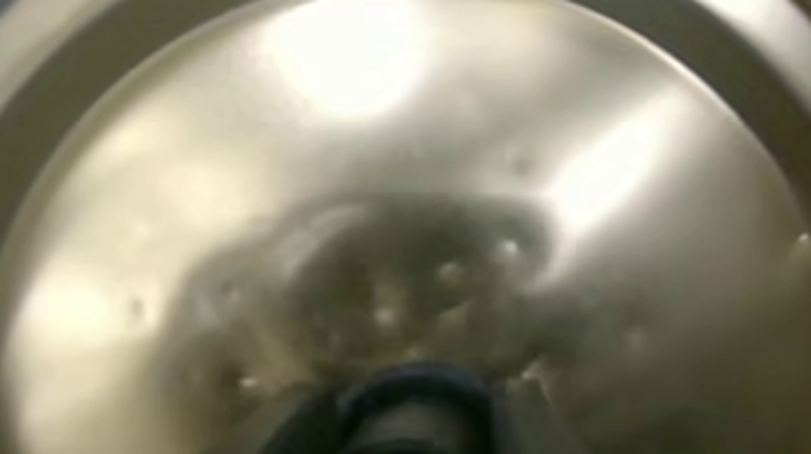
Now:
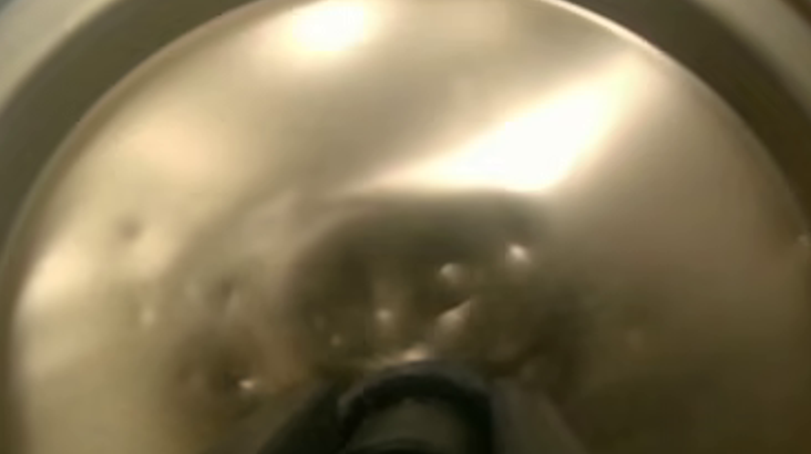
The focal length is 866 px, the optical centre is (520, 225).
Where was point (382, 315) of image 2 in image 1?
moved
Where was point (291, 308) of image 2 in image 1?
moved
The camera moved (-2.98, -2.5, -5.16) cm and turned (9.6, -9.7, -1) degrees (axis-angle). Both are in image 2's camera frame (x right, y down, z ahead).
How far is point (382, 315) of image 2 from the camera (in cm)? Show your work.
In image 1: it moved, so can't triangulate
Estimated depth ≈ 14.5 cm
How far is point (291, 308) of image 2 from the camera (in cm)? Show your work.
In image 1: it moved, so can't triangulate
Estimated depth ≈ 14.4 cm
